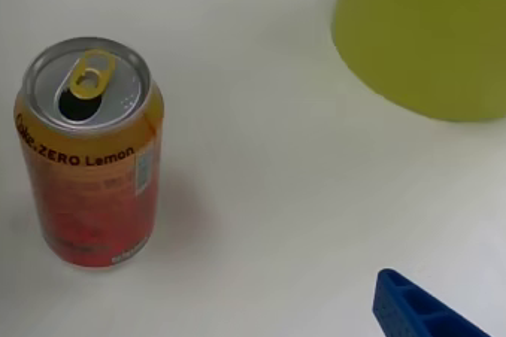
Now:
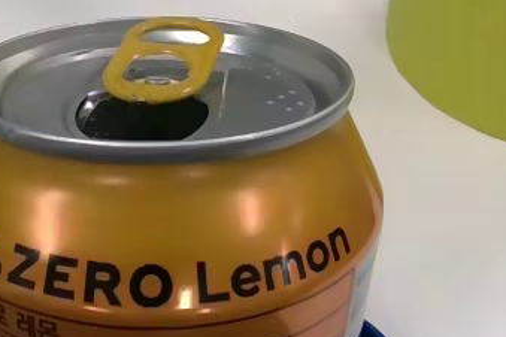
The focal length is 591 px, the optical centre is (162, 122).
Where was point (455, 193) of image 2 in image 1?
[347, 136]
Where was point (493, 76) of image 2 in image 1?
[392, 59]
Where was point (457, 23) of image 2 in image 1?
[375, 16]
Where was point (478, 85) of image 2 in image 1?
[382, 65]
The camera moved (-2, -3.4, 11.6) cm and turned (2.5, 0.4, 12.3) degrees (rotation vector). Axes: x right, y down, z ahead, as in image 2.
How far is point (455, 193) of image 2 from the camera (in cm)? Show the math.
Match in image 1: (347, 136)
Lens distortion: small
Corrected for the turn = (347, 136) rotated by (-2.5, -0.4, -12.3) degrees = (344, 122)
Parallax in x = 344 - 455 = -111 px
Pixels from centre = 344 - 162 = 182 px
Depth = (focal length * move right - pixels from centre * move ahead) / parallax = (591 * (-2) - 182 * 11.6) / (-111) = (-1182 - 2111.2) / (-111) = -3293.2 / (-111) = 29.7 cm
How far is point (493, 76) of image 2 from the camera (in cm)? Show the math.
Match in image 1: (392, 59)
Lens distortion: small
Corrected for the turn = (392, 59) rotated by (-2.5, -0.4, -12.3) degrees = (370, 38)
Parallax in x = 370 - 493 = -123 px
Pixels from centre = 370 - 162 = 208 px
Depth = (focal length * move right - pixels from centre * move ahead) / parallax = (591 * (-2) - 208 * 11.6) / (-123) = (-1182 - 2412.8) / (-123) = -3594.8 / (-123) = 29.2 cm
